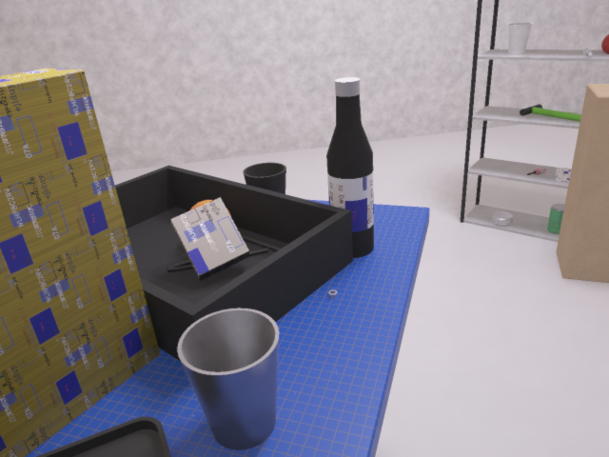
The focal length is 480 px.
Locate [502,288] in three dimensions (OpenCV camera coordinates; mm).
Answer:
(695, 212, 1684)

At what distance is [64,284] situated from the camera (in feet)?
1.32

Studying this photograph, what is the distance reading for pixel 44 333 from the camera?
15.59 inches

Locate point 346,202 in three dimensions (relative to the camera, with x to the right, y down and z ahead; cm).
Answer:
(5.5, -3.4, 62.0)

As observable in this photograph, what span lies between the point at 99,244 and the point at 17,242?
6.9 cm

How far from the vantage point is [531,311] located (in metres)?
1.56

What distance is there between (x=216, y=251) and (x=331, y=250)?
0.15 meters

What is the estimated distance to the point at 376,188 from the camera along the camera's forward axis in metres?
2.58

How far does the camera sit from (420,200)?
94.50 inches

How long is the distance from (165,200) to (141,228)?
72 mm

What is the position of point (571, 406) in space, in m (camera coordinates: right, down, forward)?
(0.675, 0.449, 1.216)

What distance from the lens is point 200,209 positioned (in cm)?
63.0

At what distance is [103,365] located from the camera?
0.45m

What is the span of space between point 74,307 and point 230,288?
0.455 feet

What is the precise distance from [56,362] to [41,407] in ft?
0.13

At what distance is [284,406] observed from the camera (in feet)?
1.42

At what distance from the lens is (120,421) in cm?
43.2
